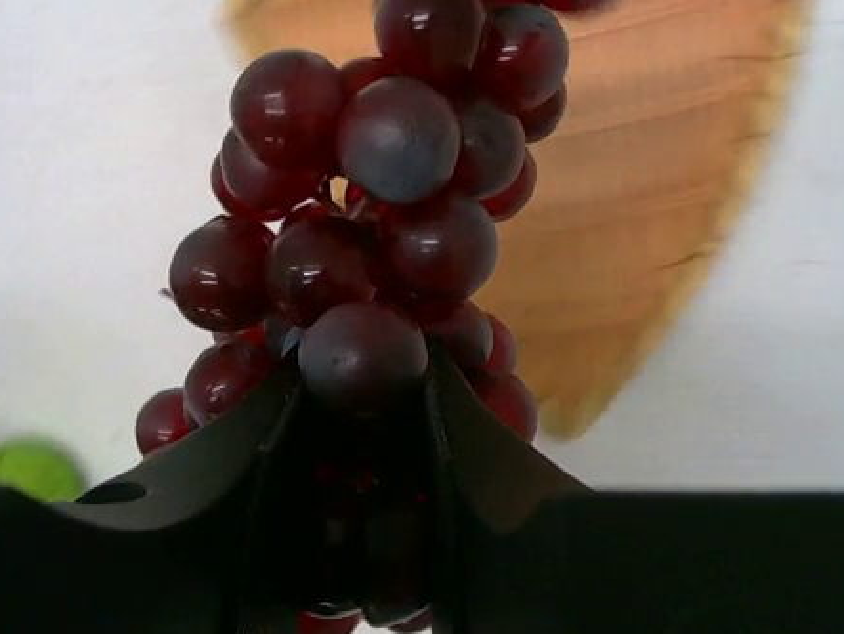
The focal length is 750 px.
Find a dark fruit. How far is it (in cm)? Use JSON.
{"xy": [218, 268], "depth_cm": 13.7}
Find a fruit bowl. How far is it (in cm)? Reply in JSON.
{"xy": [680, 71], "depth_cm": 28.1}
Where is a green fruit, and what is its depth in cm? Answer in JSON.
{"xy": [31, 466], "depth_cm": 40.1}
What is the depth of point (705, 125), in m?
0.279
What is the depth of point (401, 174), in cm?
12.4
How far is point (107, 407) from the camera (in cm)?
40.5
